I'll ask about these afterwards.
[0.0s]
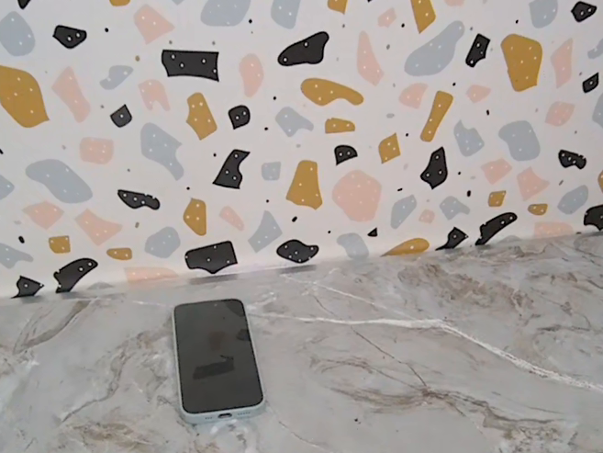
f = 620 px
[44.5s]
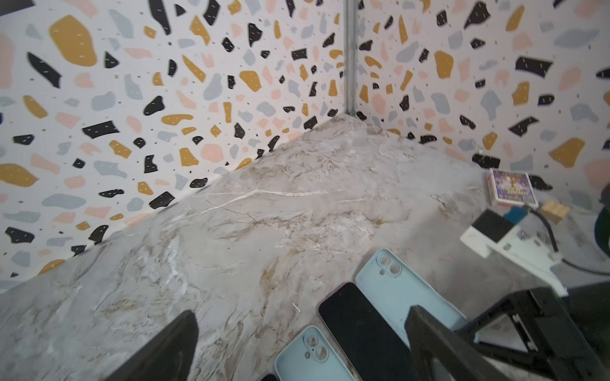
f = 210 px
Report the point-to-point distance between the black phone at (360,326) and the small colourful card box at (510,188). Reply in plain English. roughly 37.9 centimeters
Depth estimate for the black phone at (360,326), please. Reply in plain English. Close to 30.6 centimeters.
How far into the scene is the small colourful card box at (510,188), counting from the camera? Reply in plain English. It's roughly 40.5 centimeters from the lens.
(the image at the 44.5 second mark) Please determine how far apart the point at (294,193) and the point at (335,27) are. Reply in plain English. About 48.2 centimeters.
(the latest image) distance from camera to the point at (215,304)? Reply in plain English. 35.9 centimeters or so.
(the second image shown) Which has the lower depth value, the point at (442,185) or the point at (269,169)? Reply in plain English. The point at (442,185), it seems.
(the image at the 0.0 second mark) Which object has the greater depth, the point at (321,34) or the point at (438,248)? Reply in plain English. I'd go with the point at (438,248).
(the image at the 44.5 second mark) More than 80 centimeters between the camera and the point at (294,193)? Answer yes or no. No.
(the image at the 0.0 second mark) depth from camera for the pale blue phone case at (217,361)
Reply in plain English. That's 54.5 centimeters.
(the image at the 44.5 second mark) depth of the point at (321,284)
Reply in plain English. The point at (321,284) sits about 35.5 centimeters away.
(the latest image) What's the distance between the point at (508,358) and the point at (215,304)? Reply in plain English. ~37.7 centimeters
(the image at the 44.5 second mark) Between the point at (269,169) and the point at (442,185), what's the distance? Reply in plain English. Around 41.7 centimeters.
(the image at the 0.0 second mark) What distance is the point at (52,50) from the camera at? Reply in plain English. Depth: 58.0 centimeters.
